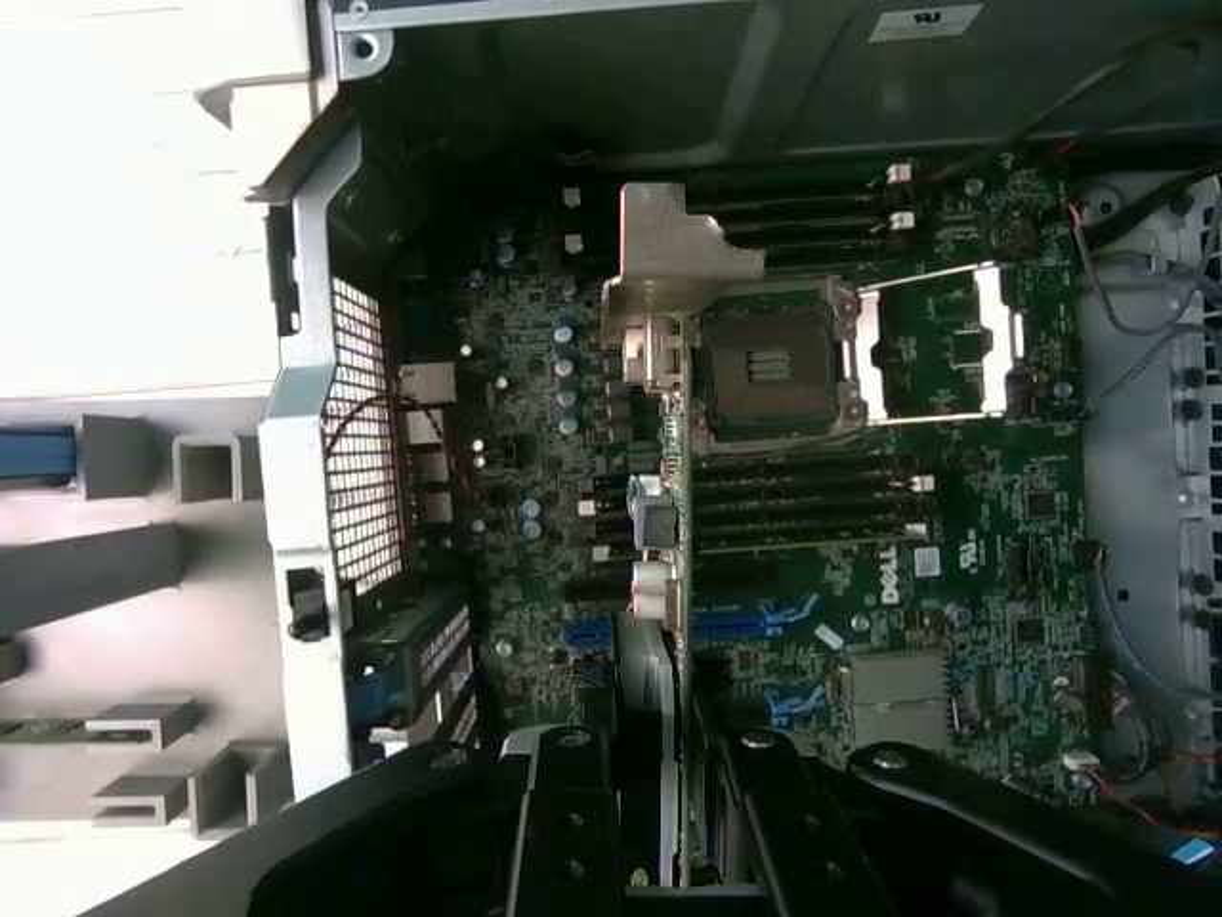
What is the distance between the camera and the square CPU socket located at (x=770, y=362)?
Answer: About 34.0 centimeters.
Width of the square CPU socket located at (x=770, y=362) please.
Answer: 5.8 centimeters or so.
